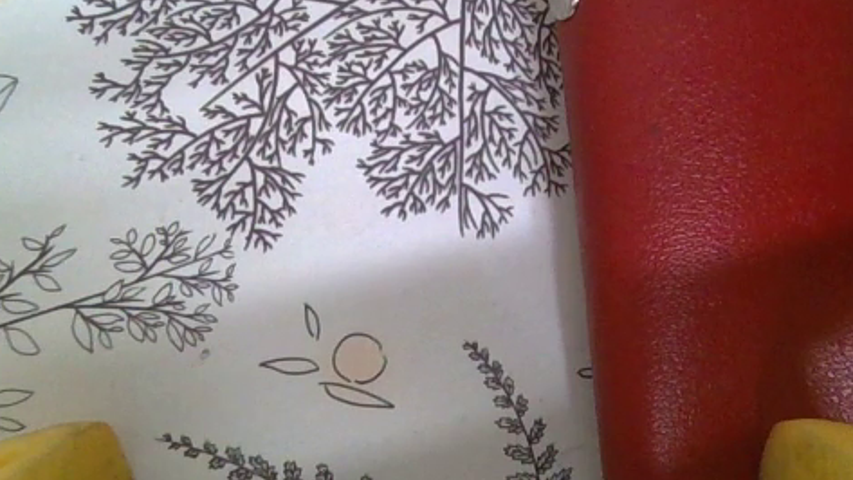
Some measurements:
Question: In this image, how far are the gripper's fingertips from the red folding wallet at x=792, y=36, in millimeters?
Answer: 71 mm

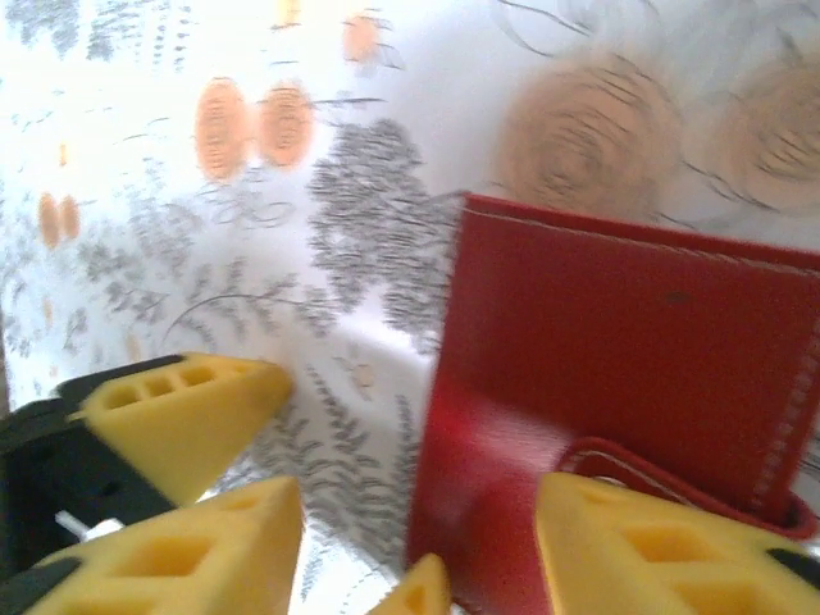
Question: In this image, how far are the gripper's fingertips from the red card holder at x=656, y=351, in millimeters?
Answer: 50 mm

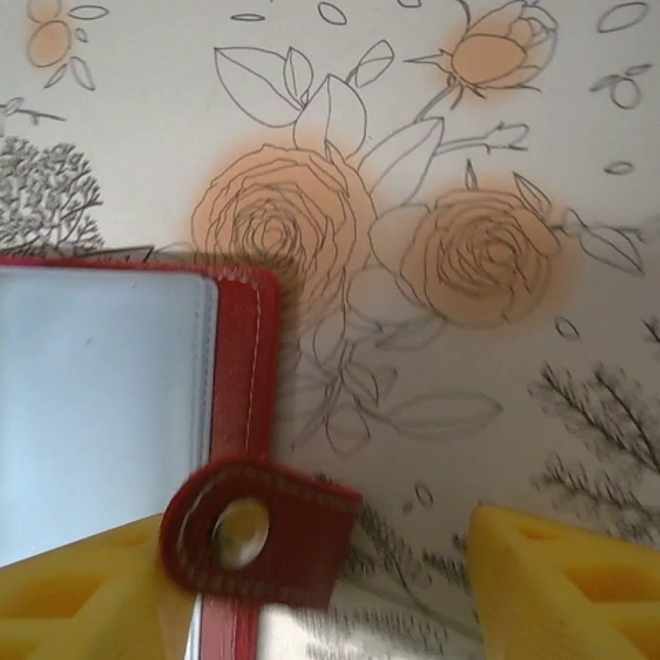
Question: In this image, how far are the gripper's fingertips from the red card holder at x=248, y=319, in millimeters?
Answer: 45 mm

